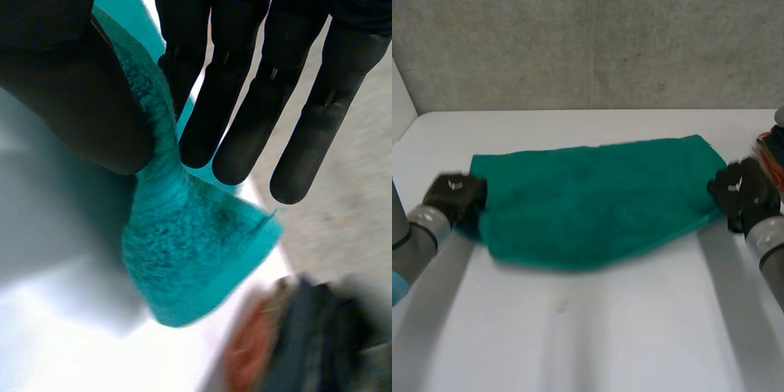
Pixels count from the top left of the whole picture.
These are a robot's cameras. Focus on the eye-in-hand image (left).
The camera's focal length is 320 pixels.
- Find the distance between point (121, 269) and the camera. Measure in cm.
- Roughly 23 cm from the viewpoint.
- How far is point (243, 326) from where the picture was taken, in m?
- Somewhere near 0.35 m.
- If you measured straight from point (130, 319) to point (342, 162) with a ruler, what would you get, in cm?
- They're about 51 cm apart.
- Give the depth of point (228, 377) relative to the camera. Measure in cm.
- I'd estimate 29 cm.
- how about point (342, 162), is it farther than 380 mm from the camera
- yes
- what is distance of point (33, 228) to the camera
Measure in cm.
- It's roughly 18 cm from the lens.
